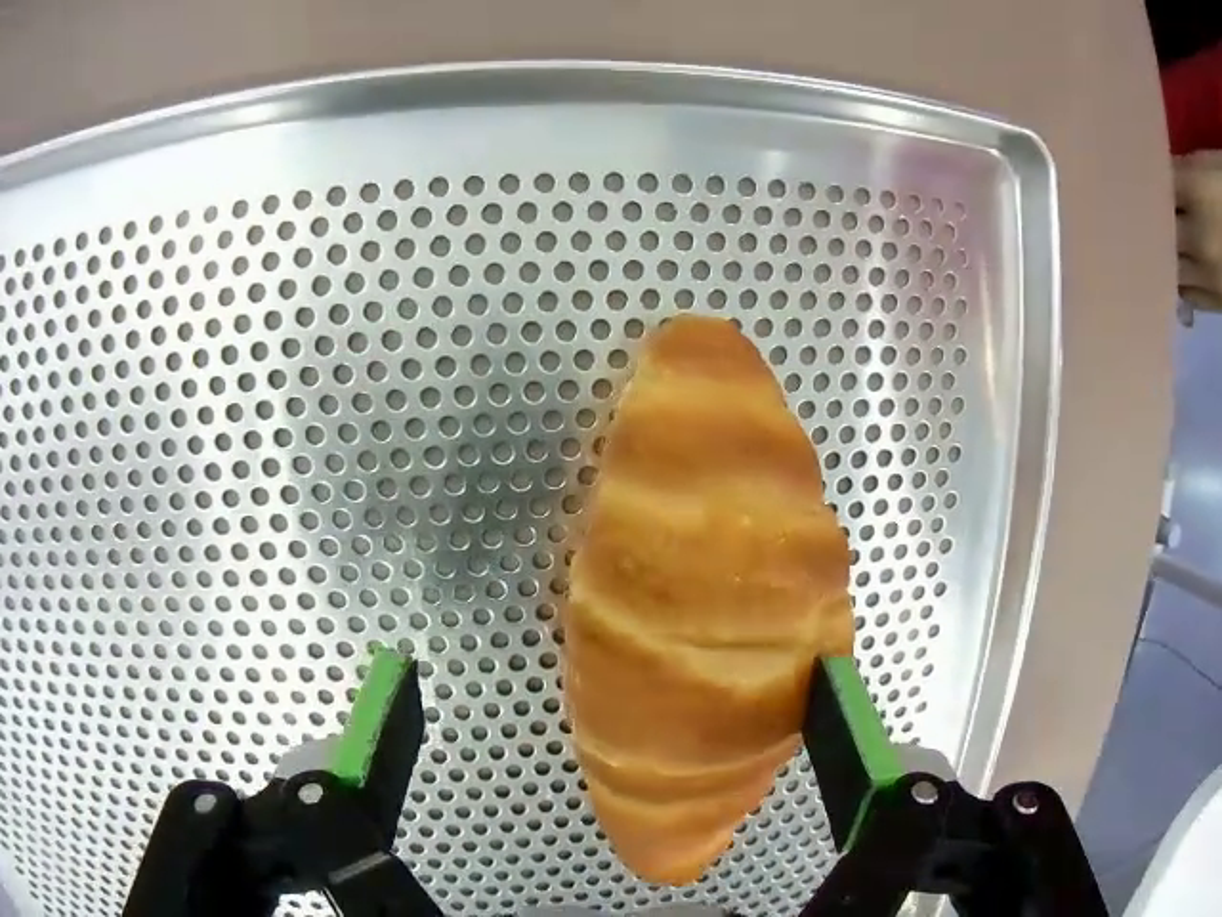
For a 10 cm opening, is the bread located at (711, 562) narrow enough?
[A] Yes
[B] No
A
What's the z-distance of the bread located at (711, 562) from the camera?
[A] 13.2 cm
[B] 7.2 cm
A
